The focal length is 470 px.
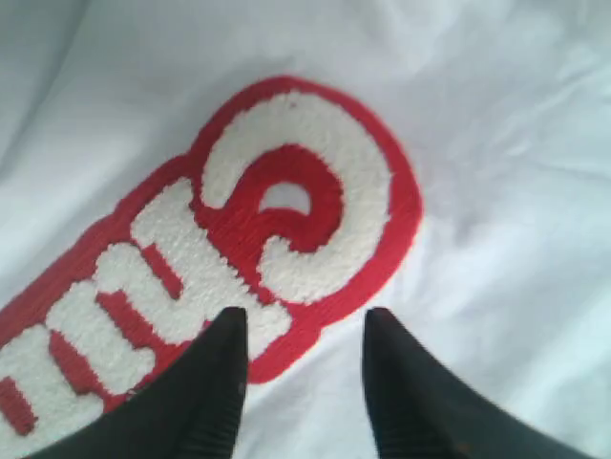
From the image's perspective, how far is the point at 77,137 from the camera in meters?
0.175

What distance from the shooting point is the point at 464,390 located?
80mm

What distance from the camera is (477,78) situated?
0.174 meters

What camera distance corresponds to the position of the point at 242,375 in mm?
110

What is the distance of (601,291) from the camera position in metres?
0.168

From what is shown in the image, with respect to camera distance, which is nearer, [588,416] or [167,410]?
[167,410]

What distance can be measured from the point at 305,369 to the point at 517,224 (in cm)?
9.4

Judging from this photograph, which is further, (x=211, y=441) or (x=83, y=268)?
(x=83, y=268)

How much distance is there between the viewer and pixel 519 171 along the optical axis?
172 millimetres

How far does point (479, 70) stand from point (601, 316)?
3.85 inches

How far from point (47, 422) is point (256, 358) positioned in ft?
0.275

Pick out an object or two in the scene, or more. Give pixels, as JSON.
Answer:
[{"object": "lettering", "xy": [276, 200]}]

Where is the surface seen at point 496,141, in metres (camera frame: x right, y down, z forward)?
(0.071, -0.025, 0.174)

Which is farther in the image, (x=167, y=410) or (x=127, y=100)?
(x=127, y=100)

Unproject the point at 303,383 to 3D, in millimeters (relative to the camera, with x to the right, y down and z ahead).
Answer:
(0, 64, 176)

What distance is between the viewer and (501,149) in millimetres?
173

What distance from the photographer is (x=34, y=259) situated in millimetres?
183
